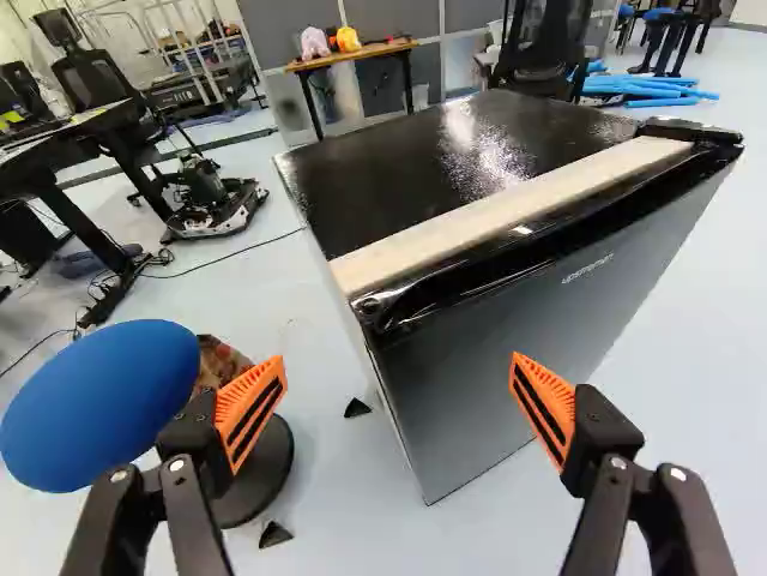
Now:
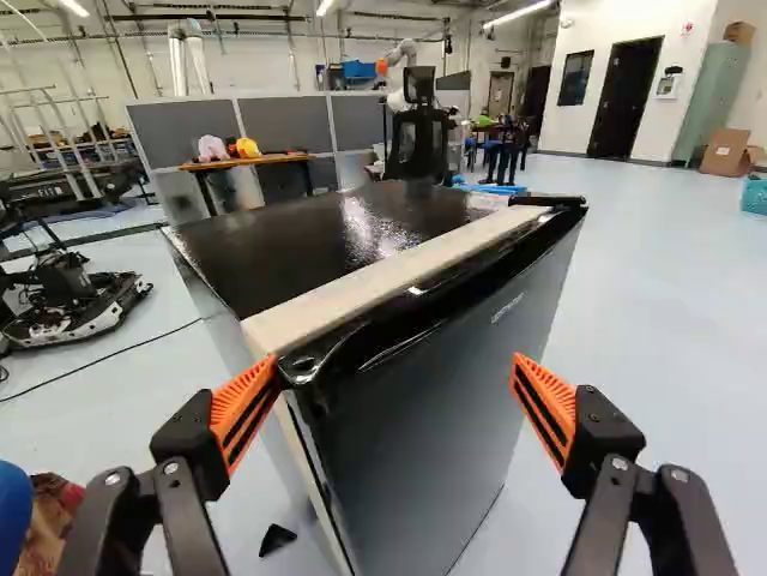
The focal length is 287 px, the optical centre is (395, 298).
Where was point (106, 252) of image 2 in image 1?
[231, 157]
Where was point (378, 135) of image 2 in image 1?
[497, 8]
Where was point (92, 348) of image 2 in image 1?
[230, 243]
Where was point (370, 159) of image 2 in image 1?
[483, 42]
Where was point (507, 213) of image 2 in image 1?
[630, 147]
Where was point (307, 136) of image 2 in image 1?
[411, 15]
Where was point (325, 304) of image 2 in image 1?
[396, 253]
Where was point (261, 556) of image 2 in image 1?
[346, 417]
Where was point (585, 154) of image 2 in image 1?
out of view
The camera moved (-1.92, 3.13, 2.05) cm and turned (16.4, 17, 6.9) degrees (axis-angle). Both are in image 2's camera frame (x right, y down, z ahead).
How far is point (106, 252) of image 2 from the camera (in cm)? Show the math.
In image 1: (231, 157)
Lens distortion: small
With the camera's turn undone = (231, 157) rotated by (-16.4, -17, -6.9) degrees = (101, 255)
Parallax in x = 101 − 106 = -5 px, too small to triangulate
Depth ≈ 270.0 cm
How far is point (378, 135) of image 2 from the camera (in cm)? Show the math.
In image 1: (497, 8)
Lens distortion: small
With the camera's turn undone = (497, 8) rotated by (-16.4, -17, -6.9) degrees = (374, 143)
Parallax in y = 143 − 135 = 8 px, too small to triangulate
Depth ≈ 320.3 cm
